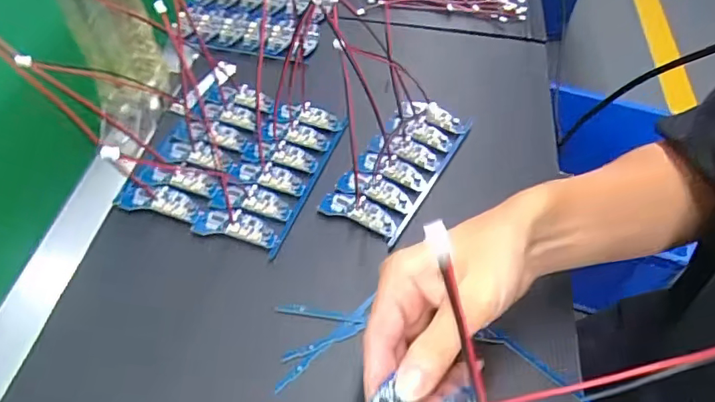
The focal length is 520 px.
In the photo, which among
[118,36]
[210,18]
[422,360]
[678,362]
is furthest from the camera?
[210,18]

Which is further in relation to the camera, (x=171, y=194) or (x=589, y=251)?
(x=171, y=194)

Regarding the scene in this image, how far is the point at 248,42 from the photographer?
54.7cm

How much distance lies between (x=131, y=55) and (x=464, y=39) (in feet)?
1.12

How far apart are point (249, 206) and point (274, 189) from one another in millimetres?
25

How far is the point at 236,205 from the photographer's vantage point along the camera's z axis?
1.398 feet

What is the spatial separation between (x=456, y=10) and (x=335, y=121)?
23.0 cm

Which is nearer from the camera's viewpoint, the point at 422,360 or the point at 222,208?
the point at 422,360

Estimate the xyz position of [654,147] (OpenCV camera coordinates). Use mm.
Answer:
(224, -41, 378)

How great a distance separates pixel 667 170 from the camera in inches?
13.73

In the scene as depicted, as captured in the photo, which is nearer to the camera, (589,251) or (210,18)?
(589,251)

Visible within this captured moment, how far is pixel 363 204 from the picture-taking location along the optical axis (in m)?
0.42

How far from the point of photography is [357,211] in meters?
0.42

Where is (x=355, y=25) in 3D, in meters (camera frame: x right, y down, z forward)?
(-0.002, -0.198, 0.579)

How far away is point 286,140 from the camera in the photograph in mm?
463

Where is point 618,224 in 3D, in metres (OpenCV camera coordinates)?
(0.172, 0.016, 0.334)

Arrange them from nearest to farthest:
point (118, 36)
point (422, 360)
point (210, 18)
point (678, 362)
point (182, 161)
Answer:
point (678, 362) → point (422, 360) → point (118, 36) → point (182, 161) → point (210, 18)

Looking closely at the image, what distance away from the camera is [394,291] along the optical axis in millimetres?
278

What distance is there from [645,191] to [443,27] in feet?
1.06

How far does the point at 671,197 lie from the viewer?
0.34 metres

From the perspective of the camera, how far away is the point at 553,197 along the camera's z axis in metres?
0.32

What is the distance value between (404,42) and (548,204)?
0.31m

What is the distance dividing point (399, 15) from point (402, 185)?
252 mm
